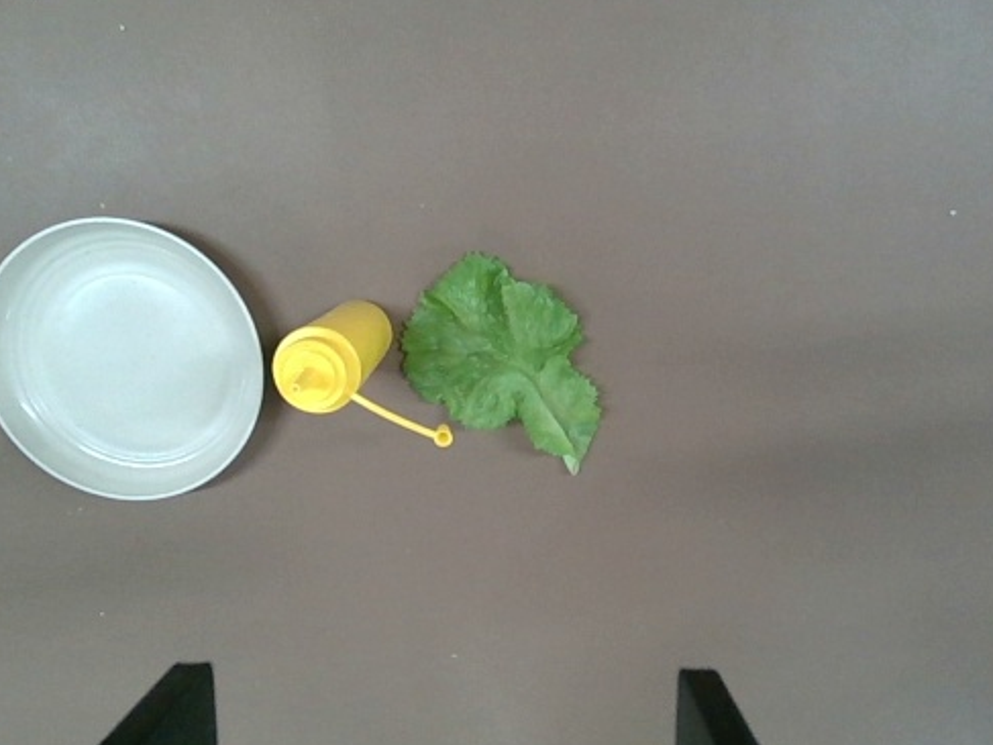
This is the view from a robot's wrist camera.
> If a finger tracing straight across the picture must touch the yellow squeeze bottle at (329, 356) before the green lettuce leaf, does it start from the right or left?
left
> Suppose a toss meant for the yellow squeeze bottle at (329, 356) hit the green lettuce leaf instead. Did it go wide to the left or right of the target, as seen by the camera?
right
